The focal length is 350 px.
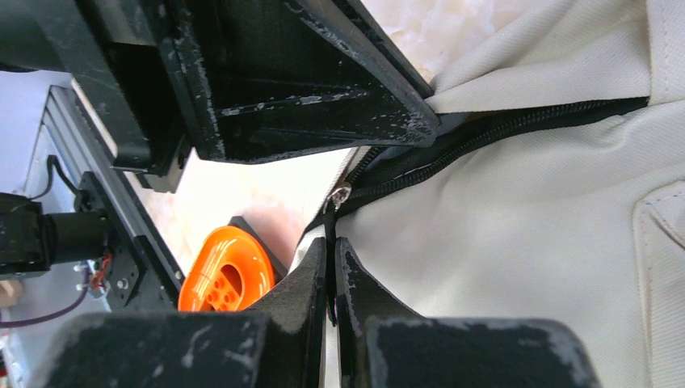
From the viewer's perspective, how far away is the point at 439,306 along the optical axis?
19.4 centimetres

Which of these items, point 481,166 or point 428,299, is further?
point 428,299

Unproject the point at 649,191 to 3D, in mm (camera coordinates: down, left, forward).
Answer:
(-2, -126, 142)

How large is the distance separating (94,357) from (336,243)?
0.106 meters

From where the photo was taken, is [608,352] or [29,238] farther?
[29,238]

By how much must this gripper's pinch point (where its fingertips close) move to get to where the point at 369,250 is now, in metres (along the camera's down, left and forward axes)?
(0.011, -0.019, 0.054)

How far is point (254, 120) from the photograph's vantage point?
121 mm

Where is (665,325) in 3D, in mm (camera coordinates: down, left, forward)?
(53, -132, 142)

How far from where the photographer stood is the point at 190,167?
36.5cm

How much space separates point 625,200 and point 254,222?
0.259 m

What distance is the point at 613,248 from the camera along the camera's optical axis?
0.151 meters

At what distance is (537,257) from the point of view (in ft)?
0.546

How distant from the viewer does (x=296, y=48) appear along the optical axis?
10.2 centimetres

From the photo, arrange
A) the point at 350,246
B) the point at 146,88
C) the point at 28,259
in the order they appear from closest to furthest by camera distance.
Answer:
the point at 146,88 → the point at 350,246 → the point at 28,259

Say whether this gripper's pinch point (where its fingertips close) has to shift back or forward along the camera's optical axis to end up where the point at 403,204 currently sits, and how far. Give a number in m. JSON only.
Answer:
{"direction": "forward", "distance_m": 0.042}

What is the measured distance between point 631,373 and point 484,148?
116 millimetres

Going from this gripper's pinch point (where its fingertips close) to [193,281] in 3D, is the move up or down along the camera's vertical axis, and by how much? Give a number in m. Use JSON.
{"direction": "down", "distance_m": 0.058}

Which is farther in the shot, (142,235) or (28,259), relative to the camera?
(142,235)

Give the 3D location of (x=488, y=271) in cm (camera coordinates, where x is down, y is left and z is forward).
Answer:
(3.8, -7.5, 17.9)

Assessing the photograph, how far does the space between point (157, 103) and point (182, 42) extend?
0.024 meters

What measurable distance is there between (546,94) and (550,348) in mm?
113

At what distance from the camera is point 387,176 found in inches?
6.74

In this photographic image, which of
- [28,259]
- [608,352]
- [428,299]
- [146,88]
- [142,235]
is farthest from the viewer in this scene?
[142,235]

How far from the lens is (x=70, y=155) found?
1.772 ft

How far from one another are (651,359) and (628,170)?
0.260 feet

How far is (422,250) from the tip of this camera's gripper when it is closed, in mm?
68

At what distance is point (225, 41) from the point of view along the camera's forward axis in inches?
3.94
